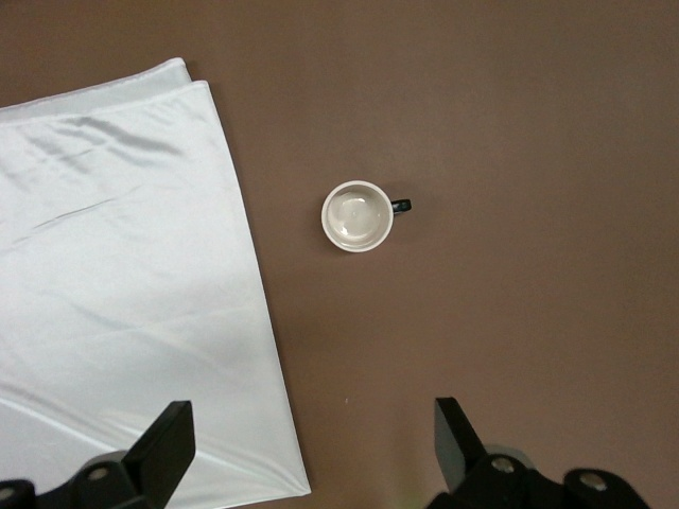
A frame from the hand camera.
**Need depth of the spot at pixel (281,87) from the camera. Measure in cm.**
60.1 centimetres

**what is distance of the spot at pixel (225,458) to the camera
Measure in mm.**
677 millimetres

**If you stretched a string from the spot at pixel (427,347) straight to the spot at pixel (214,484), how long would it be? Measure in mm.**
422 millimetres

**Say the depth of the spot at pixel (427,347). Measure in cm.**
65.7 centimetres

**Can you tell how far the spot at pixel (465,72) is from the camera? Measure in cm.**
59.9 centimetres

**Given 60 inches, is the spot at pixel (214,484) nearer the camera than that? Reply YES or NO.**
YES

